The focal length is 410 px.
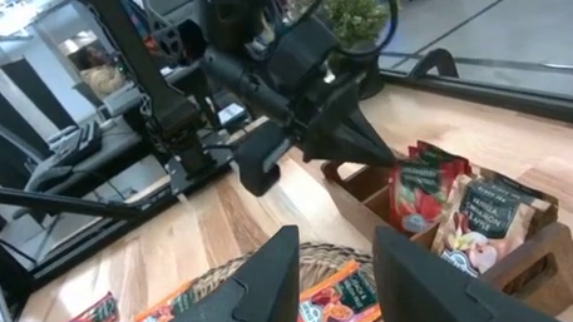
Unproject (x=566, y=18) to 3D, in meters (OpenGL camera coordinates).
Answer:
(1.976, 1.011, -2.818)

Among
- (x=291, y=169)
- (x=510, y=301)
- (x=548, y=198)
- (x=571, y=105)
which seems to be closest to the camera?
(x=510, y=301)

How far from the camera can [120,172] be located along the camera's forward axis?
1077mm

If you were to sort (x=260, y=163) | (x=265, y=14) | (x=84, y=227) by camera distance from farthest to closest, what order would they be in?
(x=84, y=227) → (x=265, y=14) → (x=260, y=163)

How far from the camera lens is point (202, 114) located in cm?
70.6

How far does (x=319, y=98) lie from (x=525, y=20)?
3.451 metres

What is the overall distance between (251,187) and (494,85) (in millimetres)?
338

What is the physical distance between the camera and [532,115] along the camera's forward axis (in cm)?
43.5

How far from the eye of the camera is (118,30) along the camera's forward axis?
58.5 centimetres

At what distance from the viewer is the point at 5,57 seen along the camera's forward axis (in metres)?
3.756

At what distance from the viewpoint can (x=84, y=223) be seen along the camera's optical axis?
0.800m

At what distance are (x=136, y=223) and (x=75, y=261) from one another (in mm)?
115

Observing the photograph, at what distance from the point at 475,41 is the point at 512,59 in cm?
58.4

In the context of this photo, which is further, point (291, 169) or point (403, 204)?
point (291, 169)

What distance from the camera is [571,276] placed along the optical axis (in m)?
0.235

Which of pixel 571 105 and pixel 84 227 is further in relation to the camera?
pixel 84 227

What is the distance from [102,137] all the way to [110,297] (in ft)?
2.678

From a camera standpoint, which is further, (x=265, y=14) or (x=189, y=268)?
(x=189, y=268)

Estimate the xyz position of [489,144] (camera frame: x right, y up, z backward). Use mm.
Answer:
(218, 17, -430)

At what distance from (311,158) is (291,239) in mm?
288

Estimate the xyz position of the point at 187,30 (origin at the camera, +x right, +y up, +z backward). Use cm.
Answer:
(-9.3, 12.3, -39.0)

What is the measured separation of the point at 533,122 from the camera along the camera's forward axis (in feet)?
1.395

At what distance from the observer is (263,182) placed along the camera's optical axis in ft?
1.158
